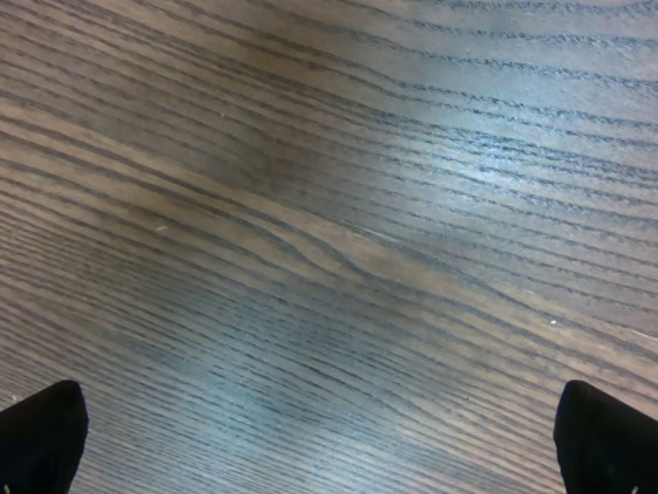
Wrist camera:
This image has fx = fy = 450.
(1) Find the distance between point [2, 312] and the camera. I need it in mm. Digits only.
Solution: 175
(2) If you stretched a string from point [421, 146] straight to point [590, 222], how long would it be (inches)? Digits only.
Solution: 2.5
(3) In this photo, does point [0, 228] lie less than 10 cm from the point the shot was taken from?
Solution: No.
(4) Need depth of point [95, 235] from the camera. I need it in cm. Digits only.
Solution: 16.5
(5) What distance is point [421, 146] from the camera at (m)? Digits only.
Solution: 0.152
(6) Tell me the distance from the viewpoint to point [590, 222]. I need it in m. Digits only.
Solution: 0.154
